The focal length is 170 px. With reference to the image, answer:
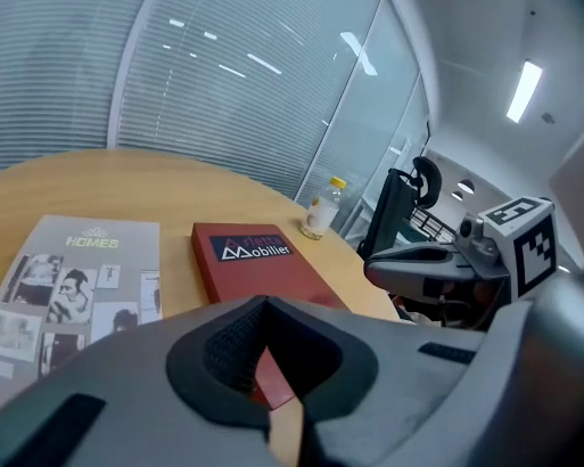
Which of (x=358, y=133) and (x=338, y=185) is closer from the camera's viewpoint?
(x=338, y=185)

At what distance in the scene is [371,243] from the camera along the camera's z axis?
53.5cm

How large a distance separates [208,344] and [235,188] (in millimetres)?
516

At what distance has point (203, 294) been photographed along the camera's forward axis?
191mm

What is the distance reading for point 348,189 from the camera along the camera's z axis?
1.657 metres

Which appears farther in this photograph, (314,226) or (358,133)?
(358,133)

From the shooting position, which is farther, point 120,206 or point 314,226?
point 314,226

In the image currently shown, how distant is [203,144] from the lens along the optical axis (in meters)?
0.617

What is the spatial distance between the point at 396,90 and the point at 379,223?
160.0cm

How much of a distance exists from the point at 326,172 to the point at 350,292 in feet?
3.616

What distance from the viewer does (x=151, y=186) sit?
31.7cm

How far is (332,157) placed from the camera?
1205 millimetres

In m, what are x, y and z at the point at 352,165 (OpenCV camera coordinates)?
(0.545, -0.585, 1.429)

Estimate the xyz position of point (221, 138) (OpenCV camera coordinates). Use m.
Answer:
(-0.309, -0.425, 0.653)

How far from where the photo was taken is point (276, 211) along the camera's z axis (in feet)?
1.670

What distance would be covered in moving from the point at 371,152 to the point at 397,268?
67.87 inches

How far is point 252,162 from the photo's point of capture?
0.830 meters

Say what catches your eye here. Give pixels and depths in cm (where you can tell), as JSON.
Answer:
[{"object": "red book", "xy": [256, 276], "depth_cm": 21.6}, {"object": "grey book", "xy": [67, 298]}]
